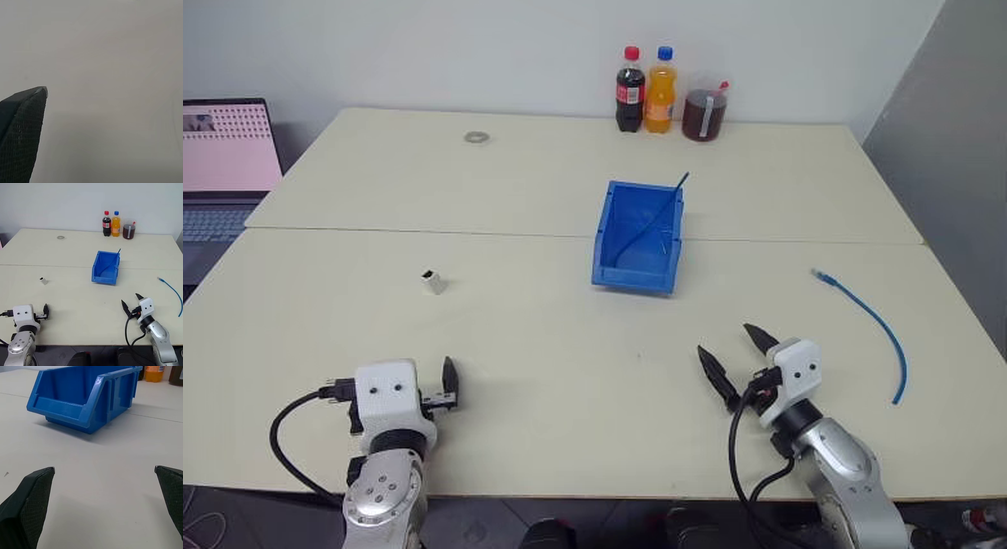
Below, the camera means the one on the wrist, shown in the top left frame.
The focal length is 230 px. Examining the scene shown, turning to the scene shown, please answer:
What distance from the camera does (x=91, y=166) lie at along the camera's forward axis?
0.102 meters

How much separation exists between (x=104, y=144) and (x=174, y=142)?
0.032m

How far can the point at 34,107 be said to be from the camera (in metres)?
0.090

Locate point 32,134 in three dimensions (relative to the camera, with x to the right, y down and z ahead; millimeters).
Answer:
(-21, 15, 86)

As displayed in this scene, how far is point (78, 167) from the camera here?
0.331ft

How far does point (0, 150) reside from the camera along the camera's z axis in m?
0.063

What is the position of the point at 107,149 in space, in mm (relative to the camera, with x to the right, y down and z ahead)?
(7, 26, 108)

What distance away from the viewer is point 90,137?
0.112 metres

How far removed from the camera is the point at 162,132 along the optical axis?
11.0cm

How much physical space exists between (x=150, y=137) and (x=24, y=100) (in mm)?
61

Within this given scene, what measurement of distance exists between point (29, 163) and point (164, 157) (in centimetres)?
5.7

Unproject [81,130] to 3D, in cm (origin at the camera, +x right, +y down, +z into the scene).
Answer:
(-0.5, 1.9, 11.5)

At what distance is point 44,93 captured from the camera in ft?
0.330

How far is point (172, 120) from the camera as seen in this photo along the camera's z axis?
11.2cm

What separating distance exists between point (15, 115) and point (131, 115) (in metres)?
0.064

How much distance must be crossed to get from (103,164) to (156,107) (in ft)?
0.131

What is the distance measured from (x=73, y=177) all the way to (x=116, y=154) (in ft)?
0.070

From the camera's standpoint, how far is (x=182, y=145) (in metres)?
0.104
